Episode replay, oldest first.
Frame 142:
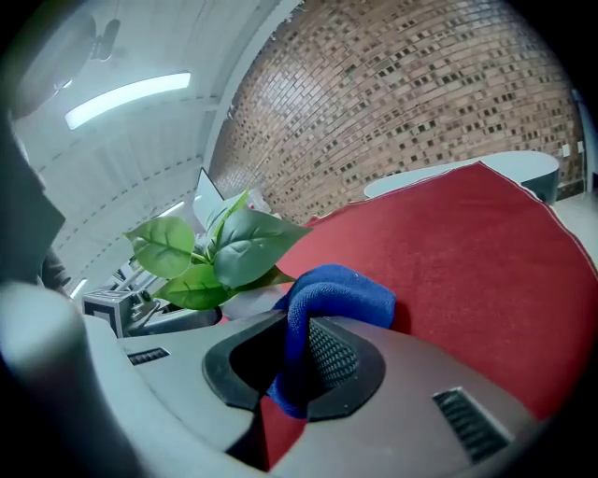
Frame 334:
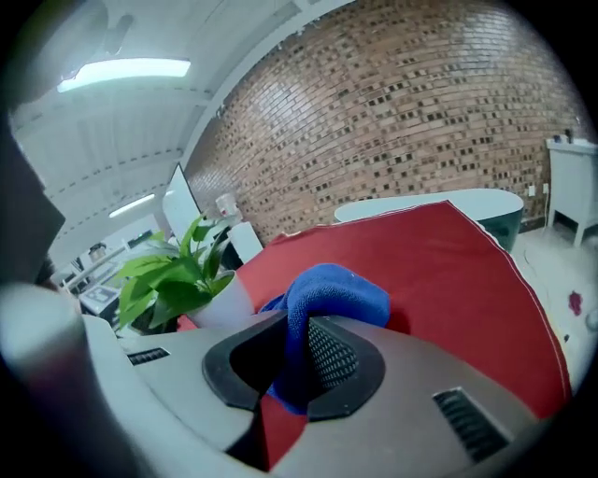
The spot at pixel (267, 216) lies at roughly 7.4 feet from the camera.
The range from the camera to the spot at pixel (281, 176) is 5.9 feet.
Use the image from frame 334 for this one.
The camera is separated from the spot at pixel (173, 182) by 5.1 feet.
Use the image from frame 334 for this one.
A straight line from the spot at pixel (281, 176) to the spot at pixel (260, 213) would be 2.5 feet long.
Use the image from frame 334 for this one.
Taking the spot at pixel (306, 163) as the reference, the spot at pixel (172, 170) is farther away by 6.1 feet.
